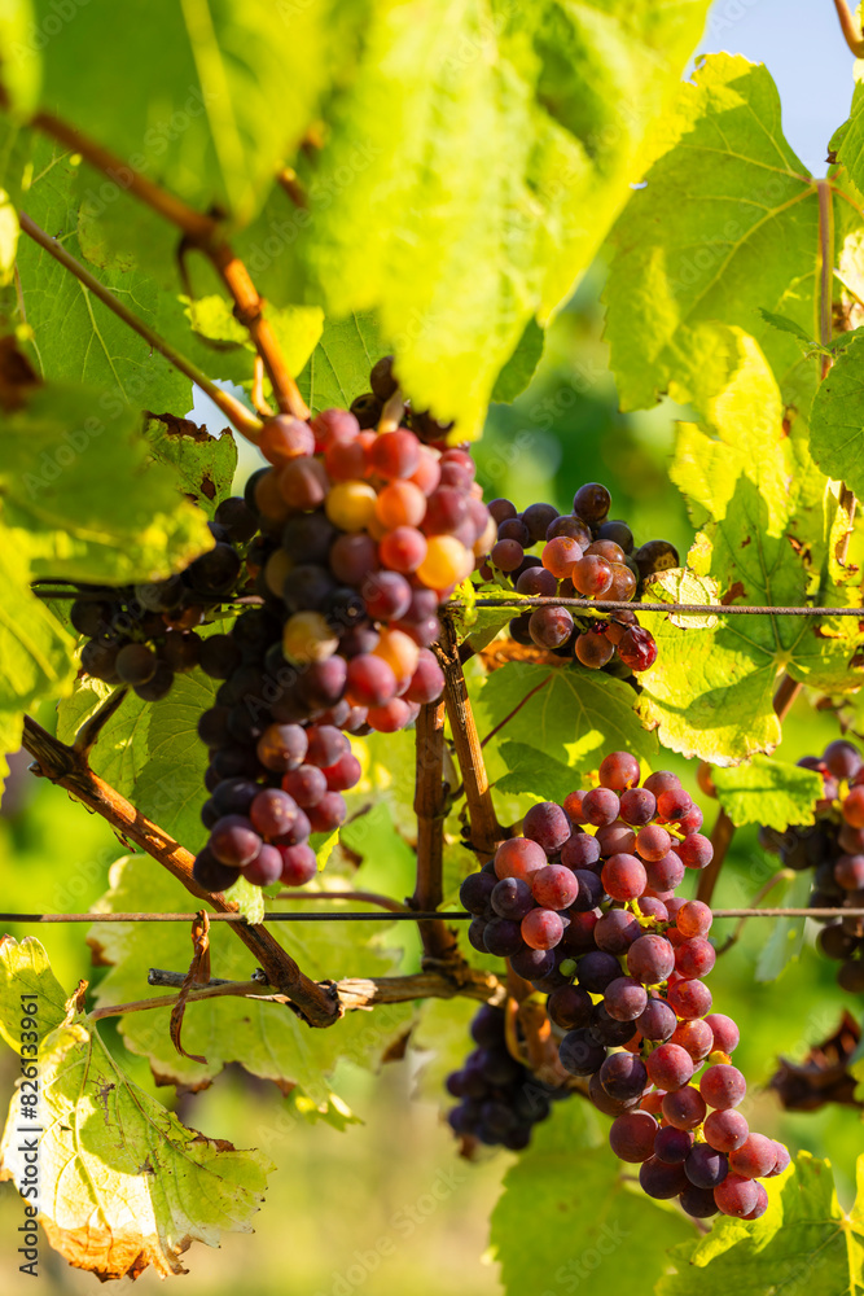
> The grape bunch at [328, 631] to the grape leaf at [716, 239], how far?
About 11.4 inches apart.
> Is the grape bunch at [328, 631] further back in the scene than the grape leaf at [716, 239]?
No.
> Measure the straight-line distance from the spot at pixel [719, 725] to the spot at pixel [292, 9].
~11.2 inches
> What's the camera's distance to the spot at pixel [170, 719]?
Somewhere near 19.1 inches.
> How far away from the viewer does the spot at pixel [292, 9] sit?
Close to 13.5 inches.
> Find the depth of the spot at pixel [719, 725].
20.3 inches from the camera.
